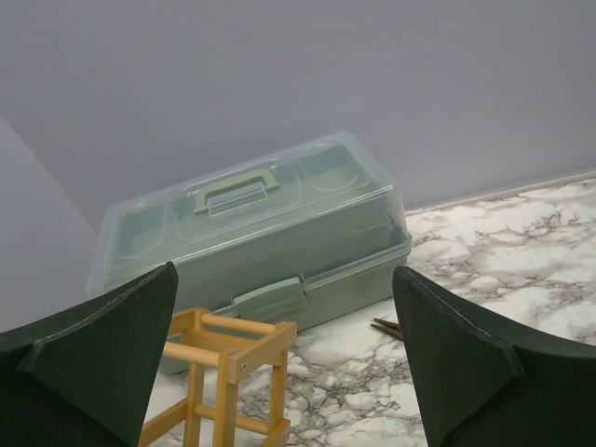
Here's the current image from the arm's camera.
[request] Estimate depth: the surface at (37, 407). I need it in centimetres. Number only.
[reply] 7.1
[request] How far does the surface at (495, 247) lie from the point of view of this shot in centimetres? Number only.
[reply] 61.4
[request] How much distance separates the camera from the surface at (400, 403) in centimetres? Number only.
[reply] 45.8
